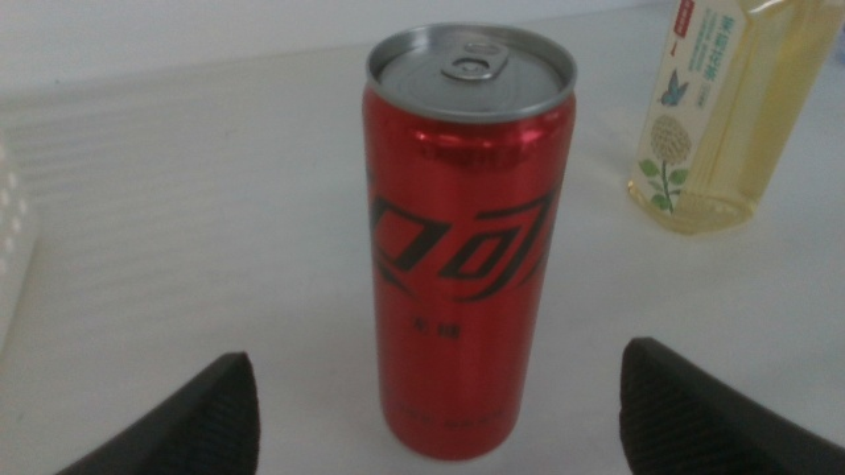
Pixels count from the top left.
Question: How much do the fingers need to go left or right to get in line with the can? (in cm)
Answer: 0.6 centimeters right

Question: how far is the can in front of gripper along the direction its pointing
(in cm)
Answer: 4.8 centimeters

